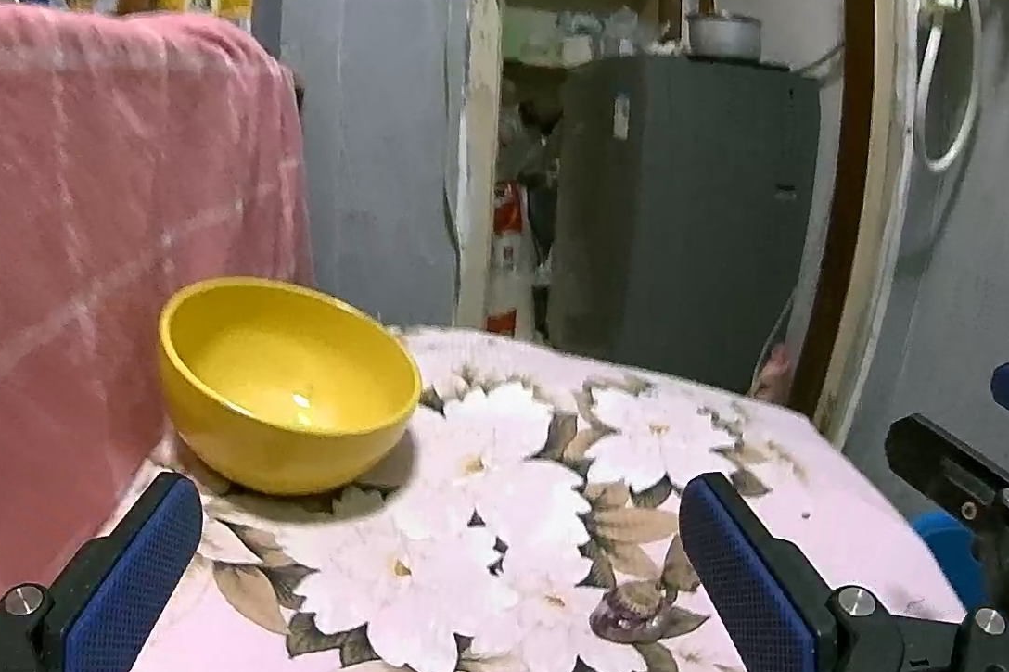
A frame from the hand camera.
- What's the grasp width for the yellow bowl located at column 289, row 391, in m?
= 0.118
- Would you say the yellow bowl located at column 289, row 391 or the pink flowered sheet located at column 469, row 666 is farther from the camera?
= yellow bowl
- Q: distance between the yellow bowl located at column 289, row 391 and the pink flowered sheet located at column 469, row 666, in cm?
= 20.2
